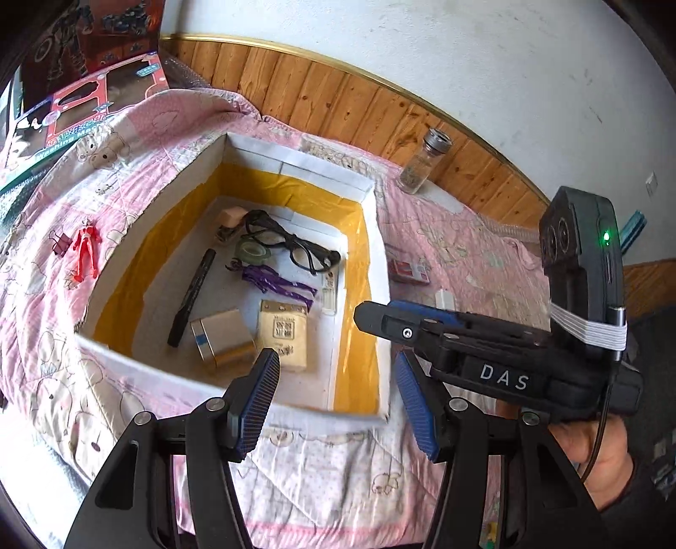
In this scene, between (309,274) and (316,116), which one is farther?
(316,116)

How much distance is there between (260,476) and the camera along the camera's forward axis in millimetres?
191

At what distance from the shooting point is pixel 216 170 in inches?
11.93

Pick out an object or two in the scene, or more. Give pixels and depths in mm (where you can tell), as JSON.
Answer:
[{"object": "tan packet", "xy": [283, 333], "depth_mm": 266}, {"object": "binder clip", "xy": [61, 243]}, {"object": "gold case", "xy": [222, 338], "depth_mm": 216}, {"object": "white cardboard box", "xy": [295, 162], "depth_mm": 317}, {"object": "wooden panelled wall", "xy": [338, 97], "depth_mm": 543}, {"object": "black marker", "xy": [192, 297], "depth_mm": 262}]

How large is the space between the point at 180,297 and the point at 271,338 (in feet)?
0.398

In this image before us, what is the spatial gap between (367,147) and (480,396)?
0.654 metres

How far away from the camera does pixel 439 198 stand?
684 millimetres

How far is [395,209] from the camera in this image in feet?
1.821

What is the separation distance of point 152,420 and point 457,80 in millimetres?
775

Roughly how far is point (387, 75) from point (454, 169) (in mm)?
327

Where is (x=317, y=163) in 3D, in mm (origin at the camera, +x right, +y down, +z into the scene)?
(-27, -163, 318)

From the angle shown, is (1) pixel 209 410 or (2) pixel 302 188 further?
(2) pixel 302 188

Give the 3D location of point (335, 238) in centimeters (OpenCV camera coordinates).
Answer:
(-0.3, -7.7, 41.1)

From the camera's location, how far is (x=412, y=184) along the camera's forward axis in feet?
2.048

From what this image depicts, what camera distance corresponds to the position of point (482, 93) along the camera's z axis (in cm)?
45.5

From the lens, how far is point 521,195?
2.113ft

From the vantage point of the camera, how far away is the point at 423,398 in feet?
0.272

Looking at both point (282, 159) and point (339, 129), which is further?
point (339, 129)
